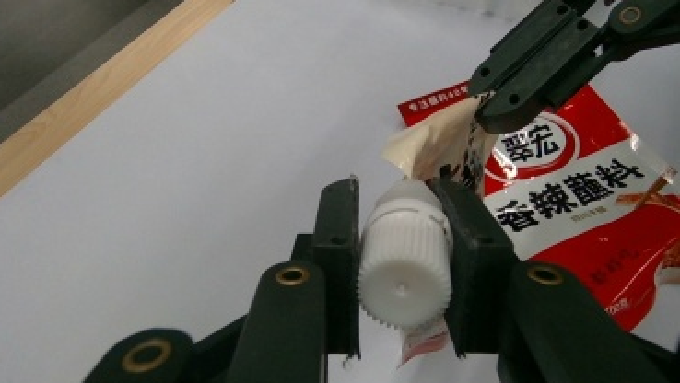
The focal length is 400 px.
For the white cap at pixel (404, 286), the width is 0.02 m.
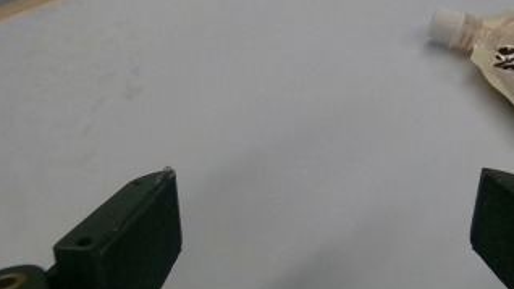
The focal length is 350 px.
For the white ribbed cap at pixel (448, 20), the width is 0.02 m.
